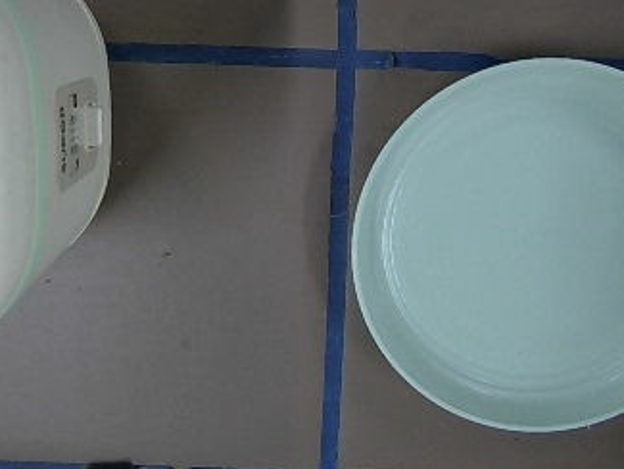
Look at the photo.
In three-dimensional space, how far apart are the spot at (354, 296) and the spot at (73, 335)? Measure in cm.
15.8cm
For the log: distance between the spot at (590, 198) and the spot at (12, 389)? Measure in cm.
33.9cm
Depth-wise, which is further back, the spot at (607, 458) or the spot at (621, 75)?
The spot at (607, 458)
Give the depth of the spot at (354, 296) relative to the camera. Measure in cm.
49.8cm
